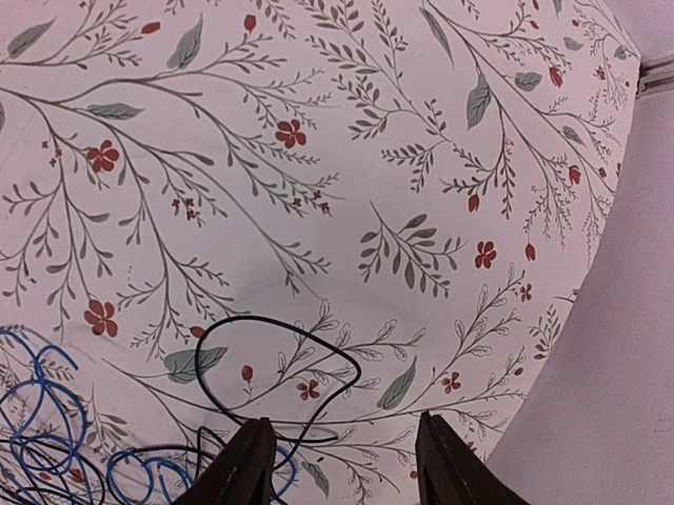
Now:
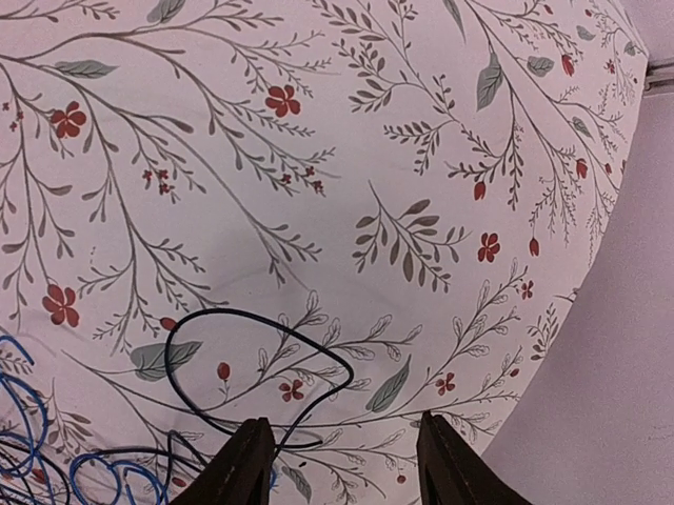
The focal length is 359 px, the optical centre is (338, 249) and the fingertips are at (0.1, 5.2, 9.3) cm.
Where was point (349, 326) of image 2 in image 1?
[358, 331]
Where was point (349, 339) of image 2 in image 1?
[358, 342]
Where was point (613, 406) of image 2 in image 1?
[620, 403]
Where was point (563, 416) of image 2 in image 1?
[571, 413]
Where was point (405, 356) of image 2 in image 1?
[412, 357]
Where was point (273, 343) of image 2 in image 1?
[290, 347]
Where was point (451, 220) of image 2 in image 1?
[447, 231]
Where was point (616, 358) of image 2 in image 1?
[621, 357]
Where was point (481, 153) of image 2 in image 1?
[473, 168]
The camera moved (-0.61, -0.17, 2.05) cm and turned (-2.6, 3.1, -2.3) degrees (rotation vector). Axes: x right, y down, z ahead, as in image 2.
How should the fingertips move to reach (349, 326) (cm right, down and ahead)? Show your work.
Same point in image 1: (358, 331)
Lens distortion: small
Without the rotation = (358, 331) rotated by (2.6, -3.1, 2.3) degrees = (336, 314)
Shift in x = 336 - 349 = -13 px
Pixels from centre = 336 - 338 = -2 px
Depth = (focal length * move right - pixels from centre * move ahead) / shift = (359 * (-0.61) - (-2) * 2.05) / (-13) = (-218.99 - (-4.1)) / (-13) = -214.89 / (-13) = 16.5 cm
Right of the camera = (x - centre x) * depth / focal length = (349 - 338) * 16.5 / 359 = 0.5 cm
Down from the camera = (y - centre y) * depth / focal length = (326 - 249) * 16.5 / 359 = 3.5 cm
Offset = (right, down, depth) - fingertips = (0.5, 3.5, 16.5) - (0.1, 5.2, 9.3) = (0.4, -1.7, 7.2) cm
Would closing now pinch that exact spot? no
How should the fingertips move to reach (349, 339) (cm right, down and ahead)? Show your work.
Same point in image 1: (358, 342)
Lens distortion: small
Without the rotation = (358, 342) rotated by (2.6, -3.1, 2.3) degrees = (335, 325)
Shift in x = 335 - 349 = -14 px
Pixels from centre = 335 - 338 = -3 px
Depth = (focal length * move right - pixels from centre * move ahead) / shift = (359 * (-0.61) - (-3) * 2.05) / (-14) = (-218.99 - (-6.15)) / (-14) = -212.84 / (-14) = 15.2 cm
Right of the camera = (x - centre x) * depth / focal length = (349 - 338) * 15.2 / 359 = 0.5 cm
Down from the camera = (y - centre y) * depth / focal length = (339 - 249) * 15.2 / 359 = 3.8 cm
Offset = (right, down, depth) - fingertips = (0.5, 3.8, 15.2) - (0.1, 5.2, 9.3) = (0.4, -1.4, 5.9) cm
Would closing now pinch that exact spot? no
